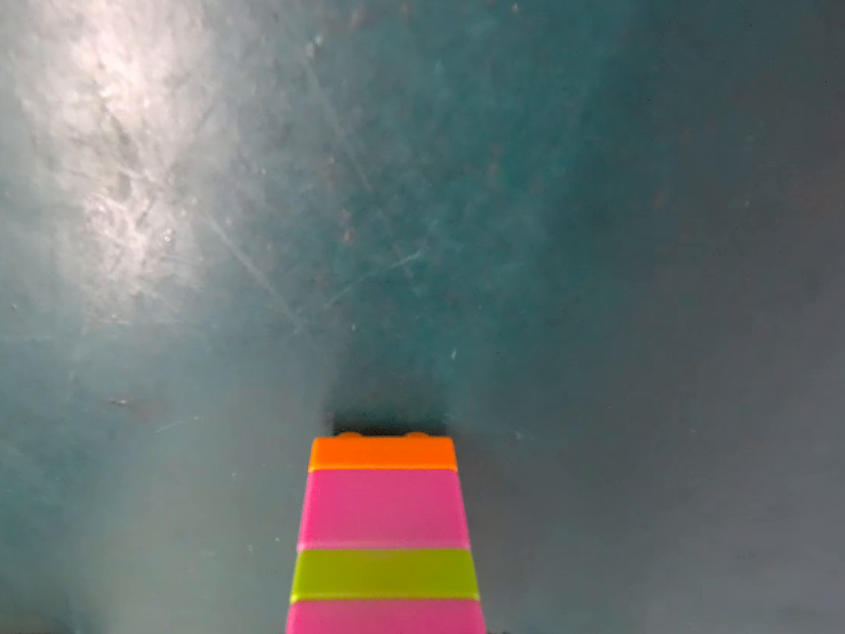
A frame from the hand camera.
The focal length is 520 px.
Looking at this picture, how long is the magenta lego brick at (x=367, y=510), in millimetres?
approximately 31 millimetres
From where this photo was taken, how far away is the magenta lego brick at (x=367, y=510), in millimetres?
approximately 99 millimetres
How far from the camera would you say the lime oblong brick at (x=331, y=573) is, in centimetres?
approximately 8.8 centimetres
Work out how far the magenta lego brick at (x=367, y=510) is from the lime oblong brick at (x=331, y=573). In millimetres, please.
approximately 15 millimetres
